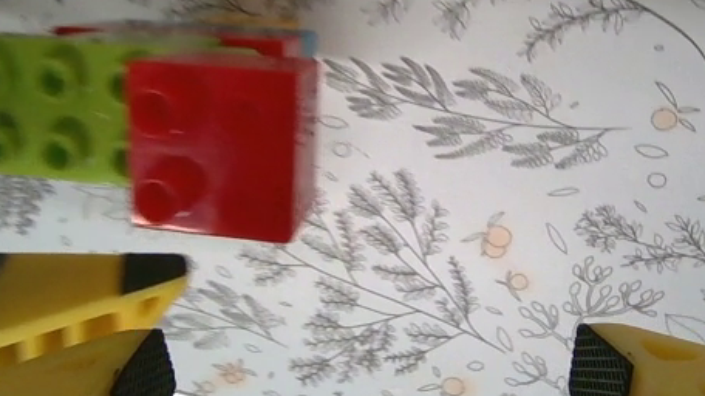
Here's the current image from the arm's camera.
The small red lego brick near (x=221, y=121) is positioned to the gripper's left.
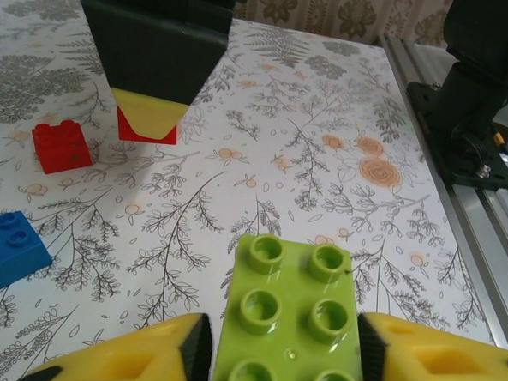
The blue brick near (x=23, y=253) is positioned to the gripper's left.
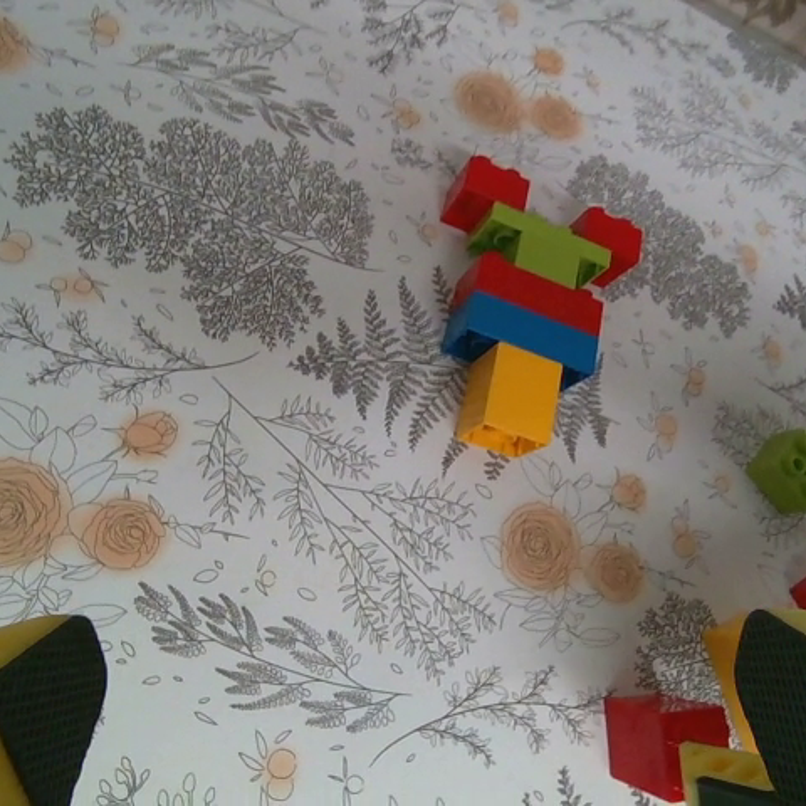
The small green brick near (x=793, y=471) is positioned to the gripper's right.
